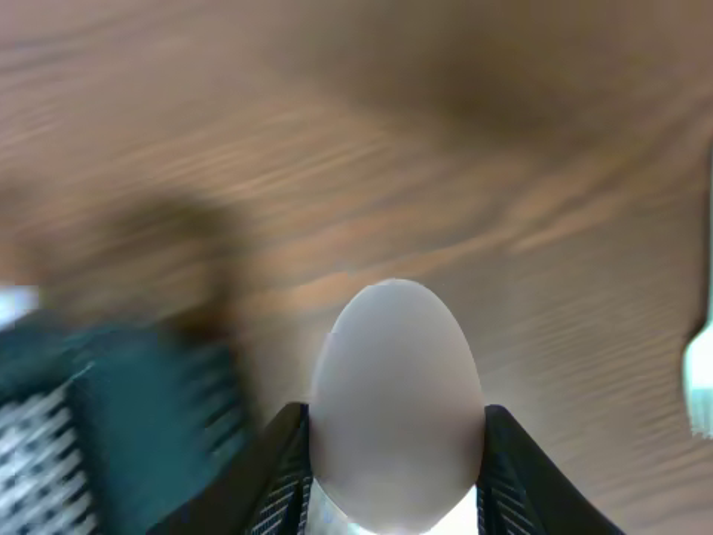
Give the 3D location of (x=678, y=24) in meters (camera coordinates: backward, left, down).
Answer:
(-0.245, -0.173, -0.131)

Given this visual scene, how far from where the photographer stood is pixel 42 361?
0.25 metres

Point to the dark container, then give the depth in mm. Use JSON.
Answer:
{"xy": [40, 433], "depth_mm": 278}

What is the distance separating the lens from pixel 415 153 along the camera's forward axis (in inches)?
10.62

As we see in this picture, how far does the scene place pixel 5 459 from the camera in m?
0.26

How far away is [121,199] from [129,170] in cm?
1.9

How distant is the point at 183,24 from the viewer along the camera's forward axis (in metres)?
0.29

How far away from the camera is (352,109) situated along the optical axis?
0.28 meters

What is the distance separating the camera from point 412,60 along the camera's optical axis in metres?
0.27

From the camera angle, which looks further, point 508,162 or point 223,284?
point 223,284

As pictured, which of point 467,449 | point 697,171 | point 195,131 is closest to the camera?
point 467,449

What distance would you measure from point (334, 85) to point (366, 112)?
0.02 m

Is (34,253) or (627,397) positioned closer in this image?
(627,397)

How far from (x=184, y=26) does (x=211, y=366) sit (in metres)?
0.20

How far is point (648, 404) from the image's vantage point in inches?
9.79

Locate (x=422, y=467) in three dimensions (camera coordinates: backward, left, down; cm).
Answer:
(-9.2, -1.3, 3.8)

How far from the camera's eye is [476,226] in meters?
0.26

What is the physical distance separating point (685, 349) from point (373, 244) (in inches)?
7.02
